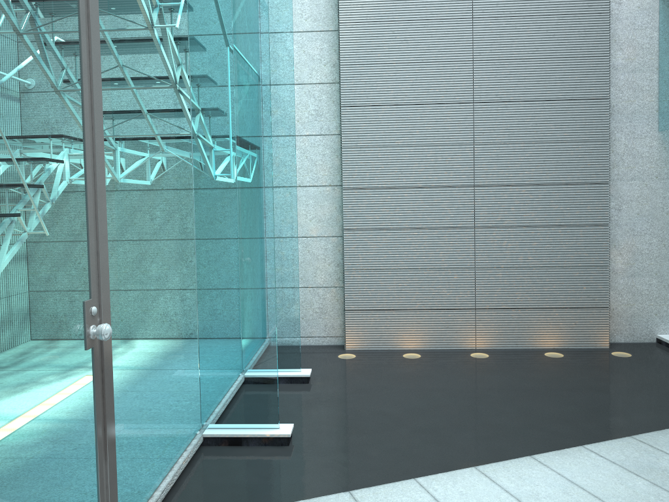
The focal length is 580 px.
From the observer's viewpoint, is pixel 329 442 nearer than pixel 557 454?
No

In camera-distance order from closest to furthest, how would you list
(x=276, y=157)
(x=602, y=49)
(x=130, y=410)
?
1. (x=130, y=410)
2. (x=276, y=157)
3. (x=602, y=49)

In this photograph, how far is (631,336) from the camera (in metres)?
4.53

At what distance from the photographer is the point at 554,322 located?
4374 millimetres

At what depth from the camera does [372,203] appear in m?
4.41

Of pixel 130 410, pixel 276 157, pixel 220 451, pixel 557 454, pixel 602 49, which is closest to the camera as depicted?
pixel 130 410

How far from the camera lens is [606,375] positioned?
146 inches

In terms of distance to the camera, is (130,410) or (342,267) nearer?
(130,410)

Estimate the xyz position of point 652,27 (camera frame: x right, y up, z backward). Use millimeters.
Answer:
(2426, 1547, -4411)

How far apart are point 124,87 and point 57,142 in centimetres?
50

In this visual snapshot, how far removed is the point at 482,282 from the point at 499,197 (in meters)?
0.65

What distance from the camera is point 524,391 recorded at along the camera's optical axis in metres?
3.41

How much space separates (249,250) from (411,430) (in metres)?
1.20

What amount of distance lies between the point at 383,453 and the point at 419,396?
2.66 feet

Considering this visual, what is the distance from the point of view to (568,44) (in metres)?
4.26

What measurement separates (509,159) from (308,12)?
193cm

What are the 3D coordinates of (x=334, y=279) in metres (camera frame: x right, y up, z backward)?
(0.00, -0.39, -4.62)

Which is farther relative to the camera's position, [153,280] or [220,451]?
[220,451]

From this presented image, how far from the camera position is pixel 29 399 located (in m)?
1.39

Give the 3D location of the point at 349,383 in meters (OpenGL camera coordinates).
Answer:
(0.09, -0.96, -3.65)

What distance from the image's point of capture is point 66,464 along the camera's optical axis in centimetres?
155

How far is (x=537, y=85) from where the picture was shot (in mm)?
4299

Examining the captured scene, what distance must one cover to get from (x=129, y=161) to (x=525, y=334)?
11.1 feet
